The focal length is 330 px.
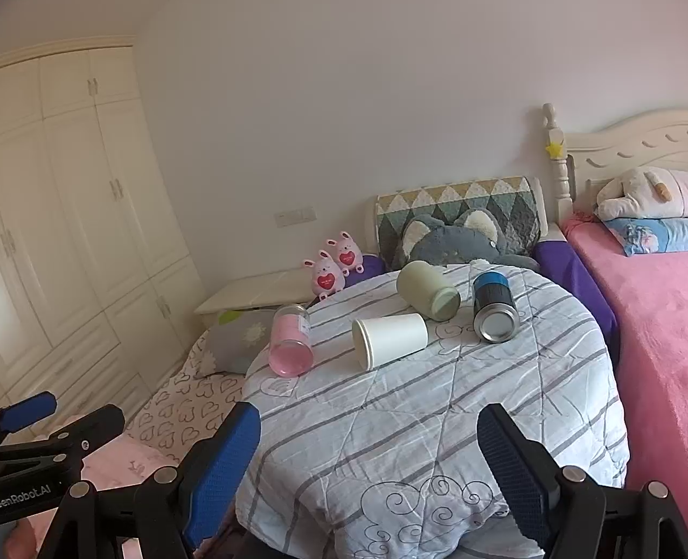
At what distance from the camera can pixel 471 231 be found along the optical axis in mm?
1119

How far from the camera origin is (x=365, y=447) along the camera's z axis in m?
0.320

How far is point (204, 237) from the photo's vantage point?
83.00 inches

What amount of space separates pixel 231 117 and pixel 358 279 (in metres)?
1.258

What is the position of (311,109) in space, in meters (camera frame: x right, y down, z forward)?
(-0.172, -0.851, 1.494)

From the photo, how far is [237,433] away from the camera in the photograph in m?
0.093

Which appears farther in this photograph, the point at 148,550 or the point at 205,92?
the point at 205,92

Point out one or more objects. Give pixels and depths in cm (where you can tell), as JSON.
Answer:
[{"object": "pink glass cup", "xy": [290, 346]}, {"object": "white paper cup", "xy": [389, 340], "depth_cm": 42.6}, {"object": "striped quilt", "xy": [427, 420], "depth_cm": 32.8}, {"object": "pale green cup", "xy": [427, 291], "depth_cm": 51.1}, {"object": "blue-black metal can", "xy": [492, 305], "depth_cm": 40.4}, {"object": "plush toy", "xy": [685, 194]}]

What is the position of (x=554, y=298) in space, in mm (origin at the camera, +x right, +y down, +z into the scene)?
(346, 22, 470)

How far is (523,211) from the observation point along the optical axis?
1121 millimetres

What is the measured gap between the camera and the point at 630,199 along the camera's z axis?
2.787ft

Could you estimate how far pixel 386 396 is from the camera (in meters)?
0.388

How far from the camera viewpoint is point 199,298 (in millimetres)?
2245

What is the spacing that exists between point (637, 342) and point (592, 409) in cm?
41.4

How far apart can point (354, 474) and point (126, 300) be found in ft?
6.399

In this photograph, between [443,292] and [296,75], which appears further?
[296,75]

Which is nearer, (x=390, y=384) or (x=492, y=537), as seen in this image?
(x=492, y=537)

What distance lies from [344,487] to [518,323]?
0.301m
